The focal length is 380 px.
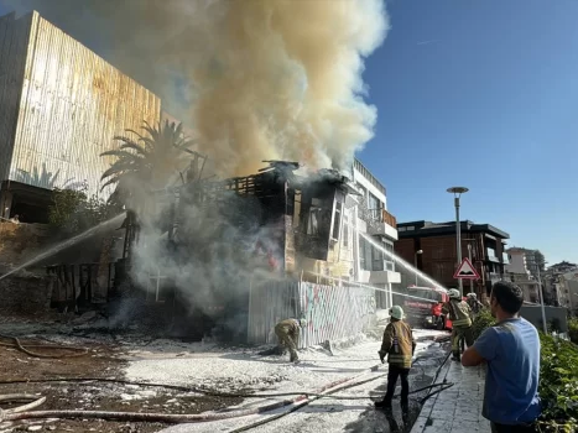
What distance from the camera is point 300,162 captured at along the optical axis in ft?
50.1

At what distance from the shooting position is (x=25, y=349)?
8973mm

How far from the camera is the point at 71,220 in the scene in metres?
21.8

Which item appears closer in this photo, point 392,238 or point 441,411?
point 441,411

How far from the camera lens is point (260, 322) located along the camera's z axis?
433 inches

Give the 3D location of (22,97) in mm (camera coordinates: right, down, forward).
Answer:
(-15485, -6956, 22328)

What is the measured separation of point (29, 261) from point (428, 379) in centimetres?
2016

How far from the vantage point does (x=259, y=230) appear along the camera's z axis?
1364 cm

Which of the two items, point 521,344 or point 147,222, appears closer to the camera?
point 521,344

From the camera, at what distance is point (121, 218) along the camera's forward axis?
2132 centimetres

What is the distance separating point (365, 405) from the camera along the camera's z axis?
5627 mm

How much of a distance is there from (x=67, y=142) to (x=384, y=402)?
25977 mm

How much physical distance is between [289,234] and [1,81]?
21629mm

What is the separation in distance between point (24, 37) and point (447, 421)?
1134 inches

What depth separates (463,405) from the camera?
510 centimetres

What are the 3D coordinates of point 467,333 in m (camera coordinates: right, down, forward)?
(4.15, 2.72, 8.79)

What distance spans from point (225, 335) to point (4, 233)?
1531 cm

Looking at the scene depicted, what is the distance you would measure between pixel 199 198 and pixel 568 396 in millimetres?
13548

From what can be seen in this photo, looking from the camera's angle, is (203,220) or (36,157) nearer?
(203,220)

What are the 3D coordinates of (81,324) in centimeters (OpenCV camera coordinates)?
(-818, 427, 1508)

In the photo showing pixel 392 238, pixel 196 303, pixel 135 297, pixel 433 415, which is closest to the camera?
pixel 433 415

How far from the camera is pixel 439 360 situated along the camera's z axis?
32.2 ft

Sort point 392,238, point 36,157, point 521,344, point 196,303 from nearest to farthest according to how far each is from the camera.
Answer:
point 521,344, point 196,303, point 36,157, point 392,238
